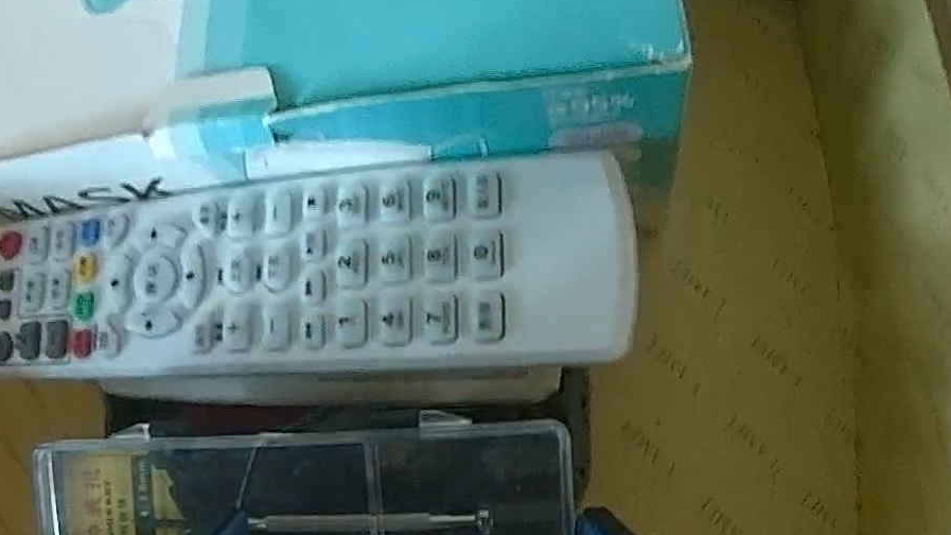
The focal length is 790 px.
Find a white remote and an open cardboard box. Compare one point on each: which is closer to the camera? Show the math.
White remote: at (305, 276), depth ≈ 17.8 cm
Open cardboard box: at (920, 287), depth ≈ 15.5 cm
Depths: 15.5 < 17.8
Answer: open cardboard box
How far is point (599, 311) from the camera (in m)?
0.163
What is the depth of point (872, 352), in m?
0.195
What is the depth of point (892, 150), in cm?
16.9
